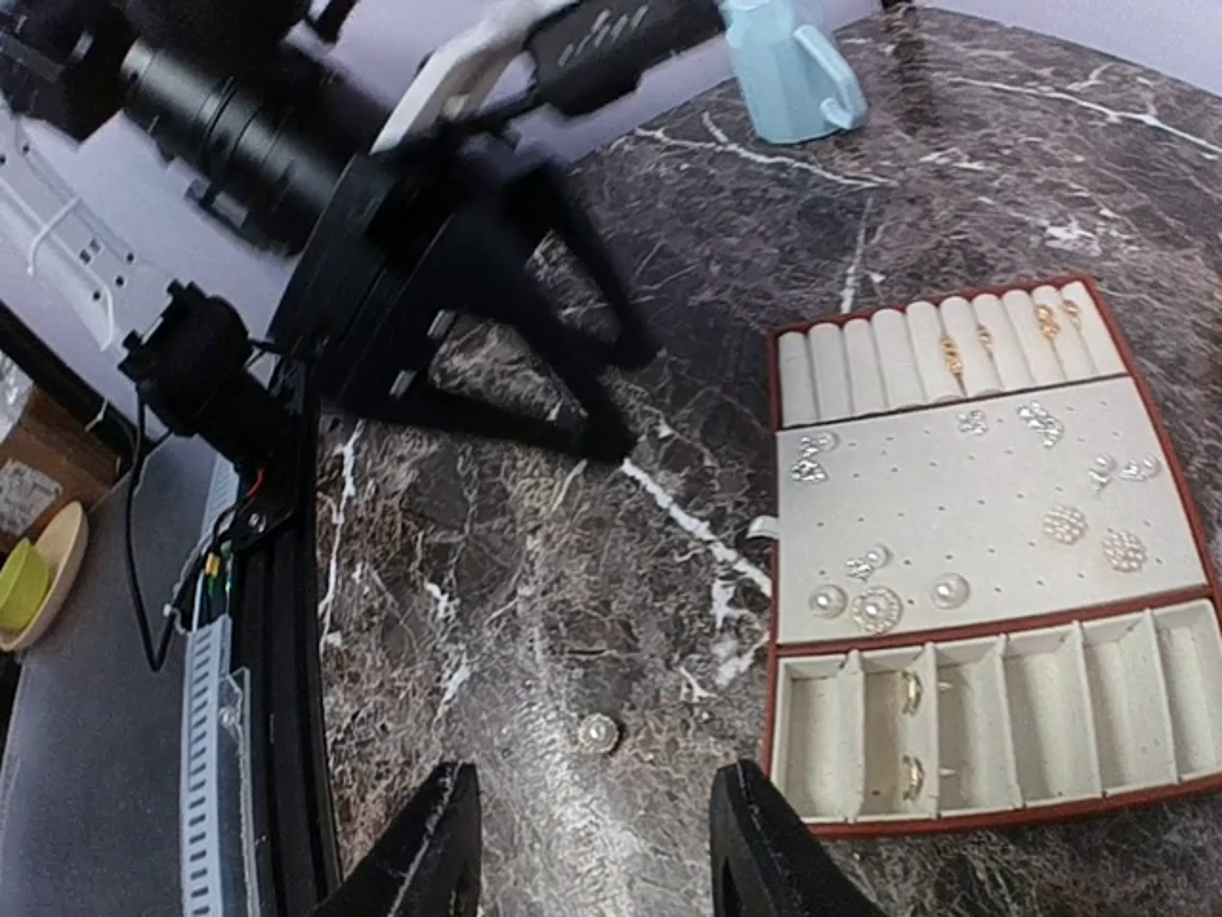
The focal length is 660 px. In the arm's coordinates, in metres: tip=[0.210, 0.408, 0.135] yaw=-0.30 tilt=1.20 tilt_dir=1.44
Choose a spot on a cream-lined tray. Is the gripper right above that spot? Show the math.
Cream-lined tray: at (999, 639)
Going straight down, the gripper lands at: (756, 856)
Gap right in the picture ~ 0.089 m
Gap up in the picture ~ 0.046 m
Picture right, in the arm's axes = (cos(yaw), sin(yaw)) = (cos(-0.30), sin(-0.30)) = (0.955, -0.296)
Picture up, in the arm's axes = (-sin(yaw), cos(yaw)) = (0.296, 0.955)
Move = gap right * picture right + gap up * picture up = 0.089 * (0.955, -0.296) + 0.046 * (0.296, 0.955) = (0.099, 0.018) m
Goal = tip + move = (0.210, 0.408) + (0.099, 0.018) = (0.309, 0.426) m
Length of the move = sqrt(0.099**2 + 0.018**2) = 0.101 m
Lined up (within 0.02 m)? 0.101 >= 0.02, so no
